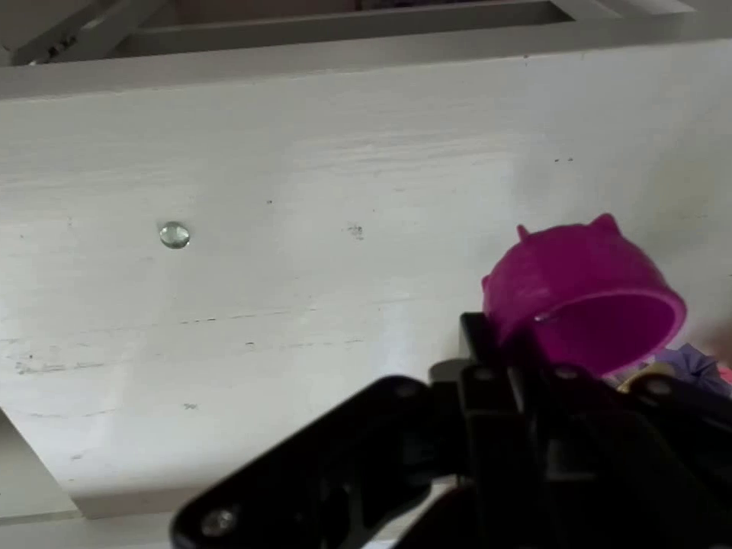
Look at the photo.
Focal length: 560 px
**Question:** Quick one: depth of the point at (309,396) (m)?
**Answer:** 0.504 metres

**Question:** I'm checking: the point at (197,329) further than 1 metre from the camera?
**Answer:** No

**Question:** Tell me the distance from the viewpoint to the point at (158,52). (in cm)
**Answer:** 67.3 centimetres

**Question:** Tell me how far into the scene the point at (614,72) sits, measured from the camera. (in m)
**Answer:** 0.335 metres

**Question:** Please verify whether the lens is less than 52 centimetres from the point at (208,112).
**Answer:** Yes

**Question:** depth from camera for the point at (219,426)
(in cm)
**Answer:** 52.3 centimetres

